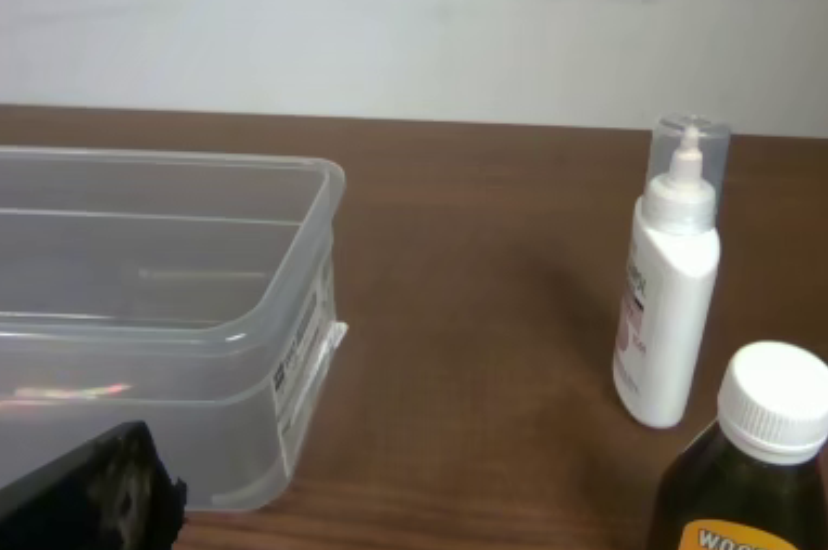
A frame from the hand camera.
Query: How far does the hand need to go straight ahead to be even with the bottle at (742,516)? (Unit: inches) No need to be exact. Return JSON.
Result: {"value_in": 3}
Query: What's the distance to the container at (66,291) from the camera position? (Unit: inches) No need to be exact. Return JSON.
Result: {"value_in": 15}
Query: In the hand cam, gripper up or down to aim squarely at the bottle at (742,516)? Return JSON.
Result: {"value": "down"}
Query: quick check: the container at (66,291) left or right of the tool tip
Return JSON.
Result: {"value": "left"}
